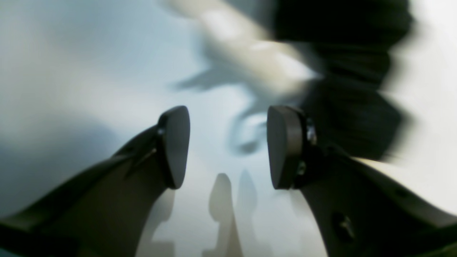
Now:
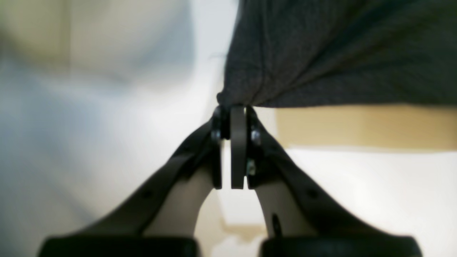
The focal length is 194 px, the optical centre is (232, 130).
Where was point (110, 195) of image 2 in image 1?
[55, 71]
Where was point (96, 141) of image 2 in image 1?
[46, 26]
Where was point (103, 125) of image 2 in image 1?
[55, 13]
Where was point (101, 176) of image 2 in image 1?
[47, 55]
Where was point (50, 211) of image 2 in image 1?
out of view
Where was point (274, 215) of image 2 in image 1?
on the gripper
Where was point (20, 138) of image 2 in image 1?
out of view
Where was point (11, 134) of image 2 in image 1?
out of view
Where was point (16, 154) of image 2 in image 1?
out of view
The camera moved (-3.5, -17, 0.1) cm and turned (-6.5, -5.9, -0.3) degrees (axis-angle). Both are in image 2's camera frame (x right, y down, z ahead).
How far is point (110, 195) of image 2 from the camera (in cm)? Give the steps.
Match in image 1: (55, 71)
Lens distortion: small
With the camera's turn undone = (55, 71) rotated by (6.5, 5.9, 0.3) degrees = (83, 51)
Parallax in y = 51 - 195 = -144 px
Pixels from centre = 51 - 130 = -79 px
Depth = (focal length × move down - pixels from centre × move ahead) / parallax = (194 × (-17) - (-79) × 0.1) / (-144) = (-3298 - (-7.9)) / (-144) = -3290.1 / (-144) = 22.8 cm
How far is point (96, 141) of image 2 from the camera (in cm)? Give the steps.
Match in image 1: (46, 26)
Lens distortion: too large to triangulate
Depth ≈ 24.0 cm
